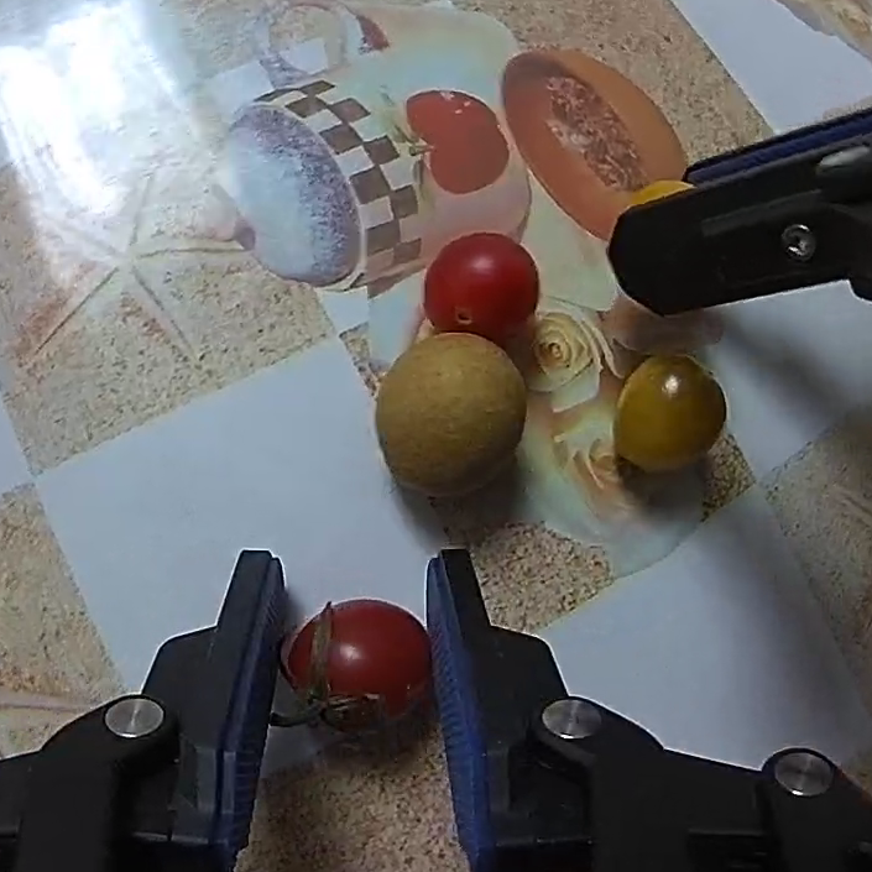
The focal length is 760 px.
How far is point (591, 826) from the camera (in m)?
0.062
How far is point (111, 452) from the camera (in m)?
0.134
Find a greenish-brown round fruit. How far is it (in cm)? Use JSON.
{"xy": [454, 393], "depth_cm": 11.9}
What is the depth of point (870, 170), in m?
0.071
